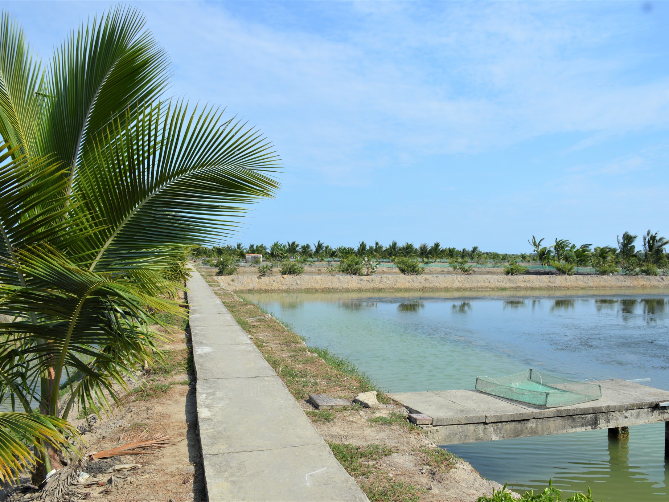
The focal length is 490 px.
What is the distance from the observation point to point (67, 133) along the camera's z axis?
12.0ft

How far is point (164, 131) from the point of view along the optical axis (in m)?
3.28

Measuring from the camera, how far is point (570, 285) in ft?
129

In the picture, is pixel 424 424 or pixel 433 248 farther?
pixel 433 248

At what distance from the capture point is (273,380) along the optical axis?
592 cm

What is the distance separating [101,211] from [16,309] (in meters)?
0.78

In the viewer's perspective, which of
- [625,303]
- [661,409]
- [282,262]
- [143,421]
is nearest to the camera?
[143,421]

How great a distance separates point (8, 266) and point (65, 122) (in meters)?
1.25

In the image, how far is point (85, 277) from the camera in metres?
2.67

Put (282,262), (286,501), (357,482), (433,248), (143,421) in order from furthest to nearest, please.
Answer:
(433,248) > (282,262) > (143,421) > (357,482) > (286,501)

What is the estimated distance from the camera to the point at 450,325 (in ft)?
59.9

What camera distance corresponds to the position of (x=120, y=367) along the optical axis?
3615mm

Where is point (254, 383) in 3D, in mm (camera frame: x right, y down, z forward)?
(-946, 1573, 5772)

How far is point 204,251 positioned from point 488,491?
1255cm

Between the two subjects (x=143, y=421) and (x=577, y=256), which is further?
(x=577, y=256)

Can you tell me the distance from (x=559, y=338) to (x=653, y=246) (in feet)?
155

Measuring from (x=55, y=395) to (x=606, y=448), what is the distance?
7.20 metres

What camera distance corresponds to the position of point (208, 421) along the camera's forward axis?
451 cm

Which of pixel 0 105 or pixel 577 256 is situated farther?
pixel 577 256

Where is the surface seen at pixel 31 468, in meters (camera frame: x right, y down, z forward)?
(-2.16, 1.55, 3.50)

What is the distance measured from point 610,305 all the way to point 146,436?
2907 cm

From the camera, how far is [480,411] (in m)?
5.76

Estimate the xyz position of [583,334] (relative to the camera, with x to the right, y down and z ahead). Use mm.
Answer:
(8851, 2961, 17125)
